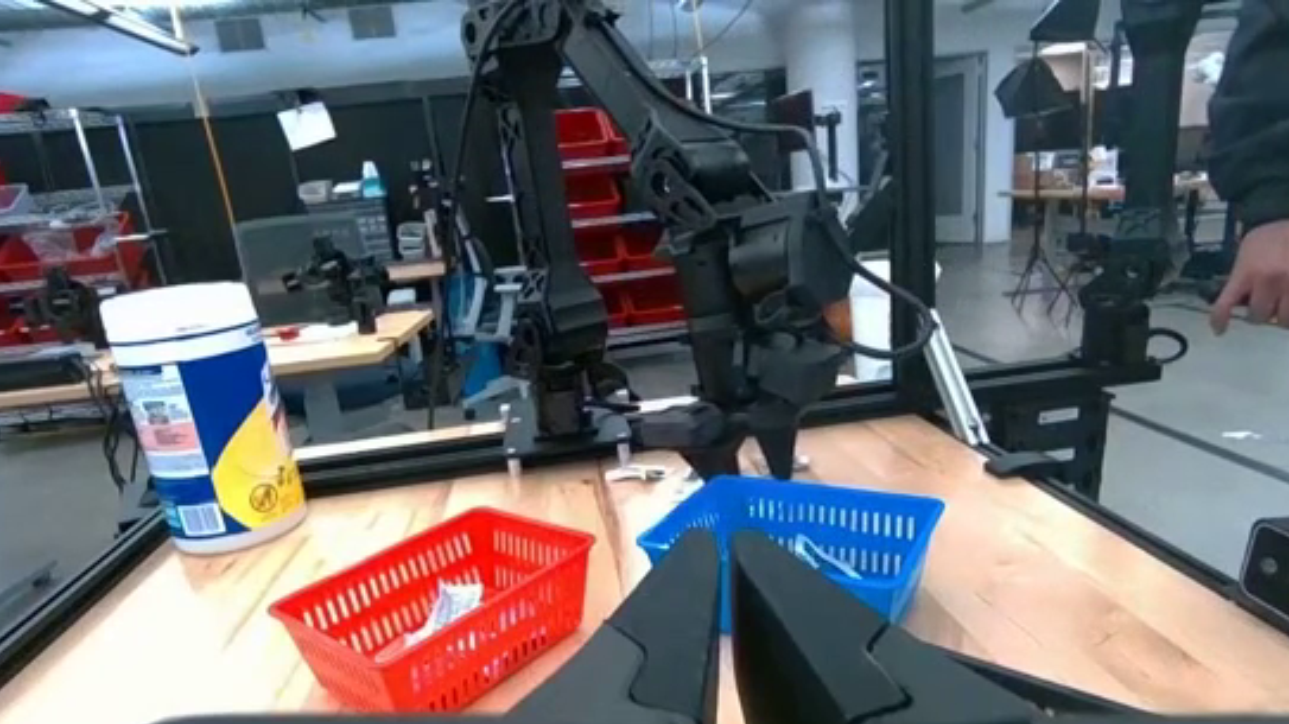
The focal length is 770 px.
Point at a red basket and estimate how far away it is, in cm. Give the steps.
Location: (352, 615)
Edge pixels: (320, 678), (589, 548)
Size in pixels = √((589 - 320)² + (678 - 548)²) = 299 px
Real size ≈ 15.6 cm
Depth = focal length × real size / size in pixels = 770 × 15.6 / 299 = 40.2 cm
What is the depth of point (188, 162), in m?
3.707
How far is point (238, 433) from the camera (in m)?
0.605
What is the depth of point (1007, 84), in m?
3.950
